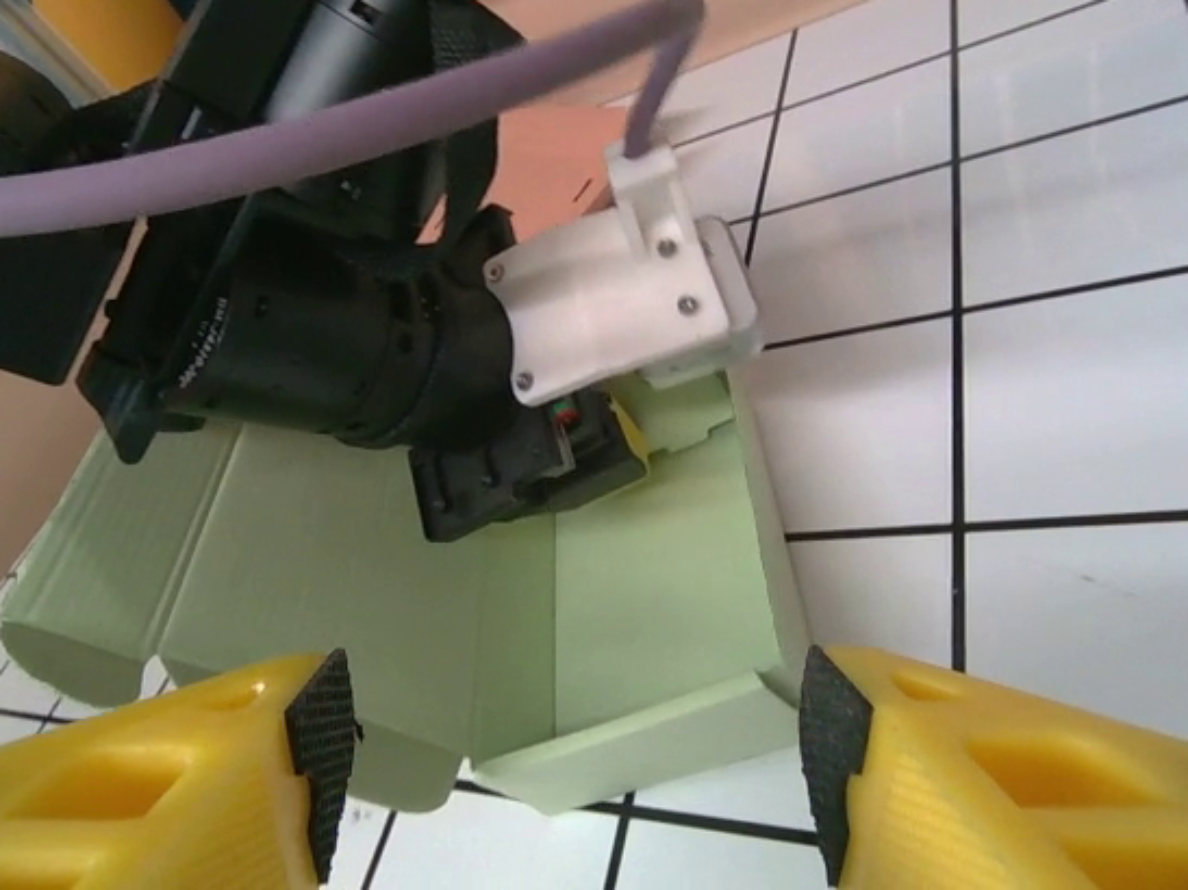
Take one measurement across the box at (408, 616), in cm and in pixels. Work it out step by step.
True size ~ 21.5 cm
Edges: (16, 660), (791, 575)
Apparent size = sqrt((791 - 16)**2 + (660 - 575)**2) = 780 px
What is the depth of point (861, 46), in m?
0.515
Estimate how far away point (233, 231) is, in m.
0.194
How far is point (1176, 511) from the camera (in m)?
0.246
